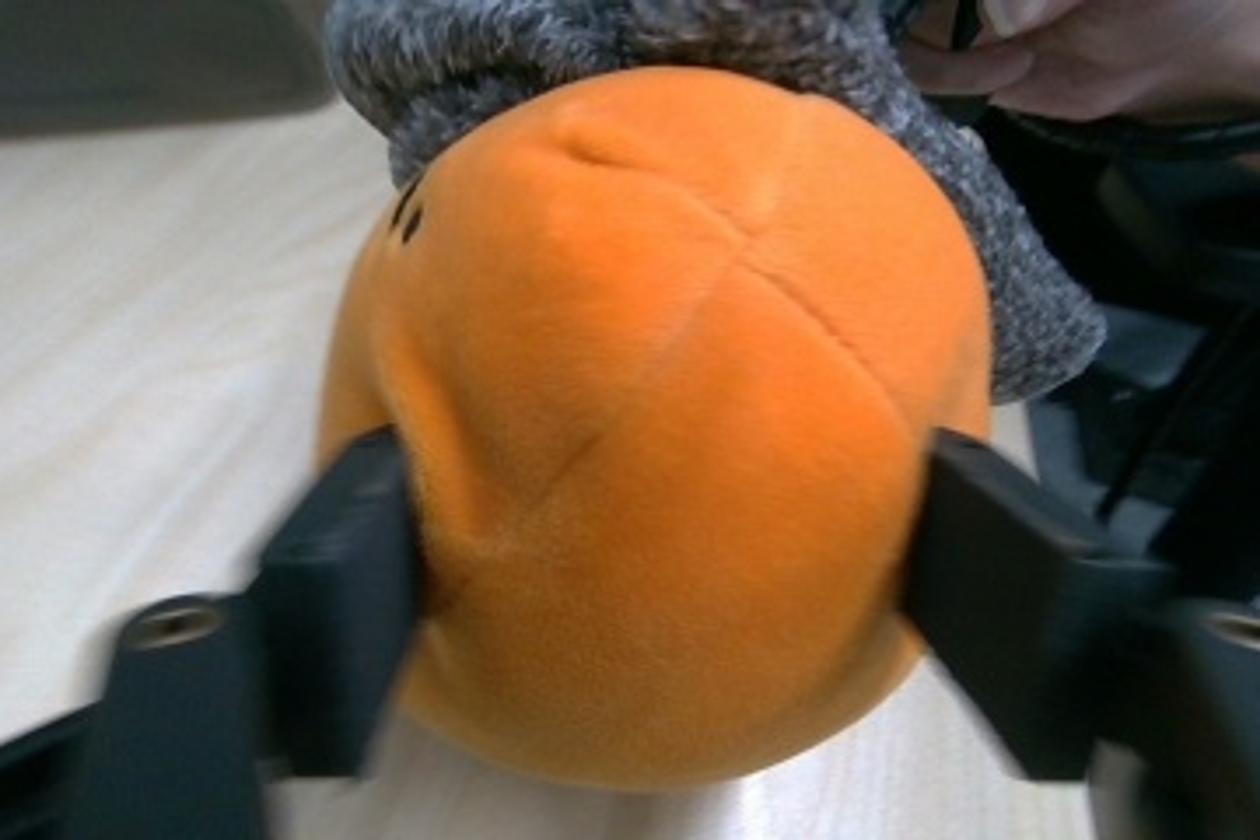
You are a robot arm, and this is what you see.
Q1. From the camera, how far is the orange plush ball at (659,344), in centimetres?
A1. 7.6 cm

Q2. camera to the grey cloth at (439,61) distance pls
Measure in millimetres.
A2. 136 mm

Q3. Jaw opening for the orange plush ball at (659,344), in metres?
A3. 0.074 m

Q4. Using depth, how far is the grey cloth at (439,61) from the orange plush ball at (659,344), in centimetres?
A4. 8.9 cm

